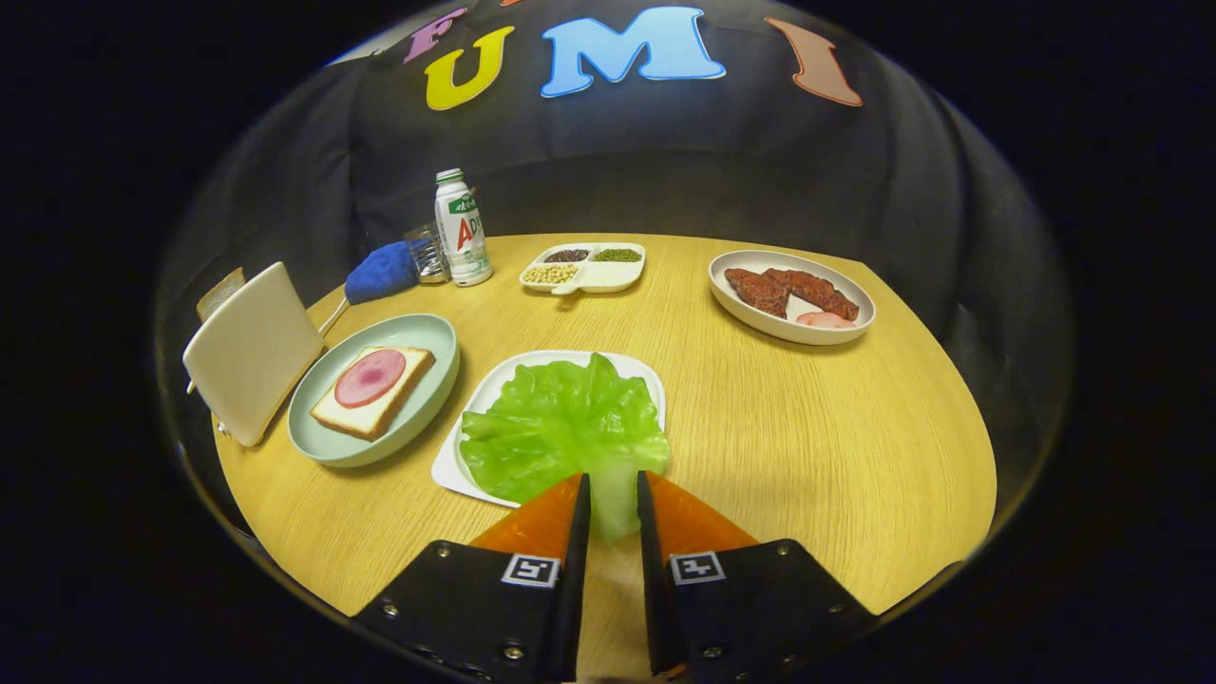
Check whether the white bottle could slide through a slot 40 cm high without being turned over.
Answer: yes
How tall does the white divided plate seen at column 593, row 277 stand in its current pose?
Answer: about 1.7 cm
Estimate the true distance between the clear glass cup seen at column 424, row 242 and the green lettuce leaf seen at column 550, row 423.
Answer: about 44.1 cm
